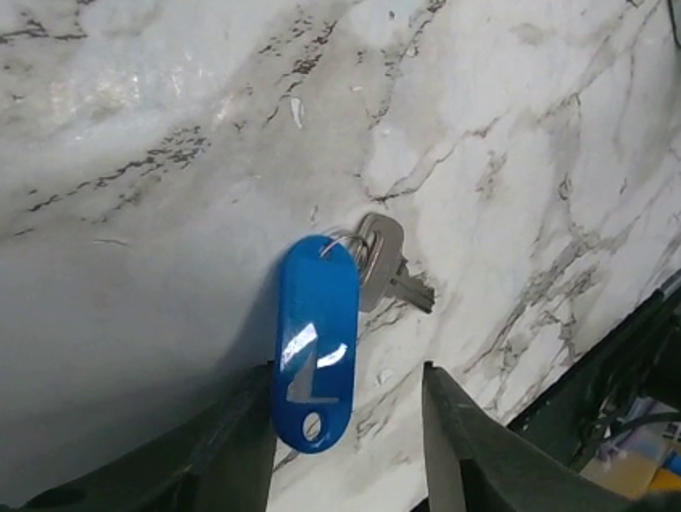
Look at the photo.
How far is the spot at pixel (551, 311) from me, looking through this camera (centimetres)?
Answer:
Roughly 28.4 cm
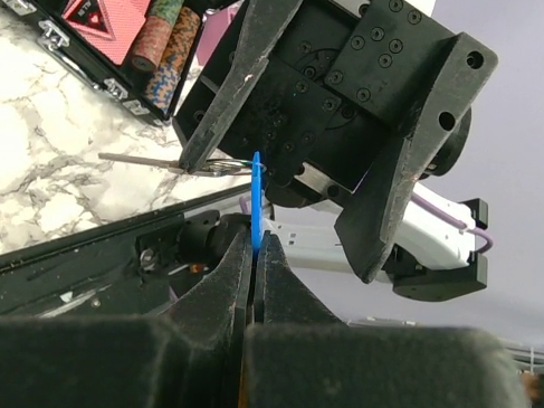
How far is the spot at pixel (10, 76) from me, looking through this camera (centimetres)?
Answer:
Roughly 44.8 cm
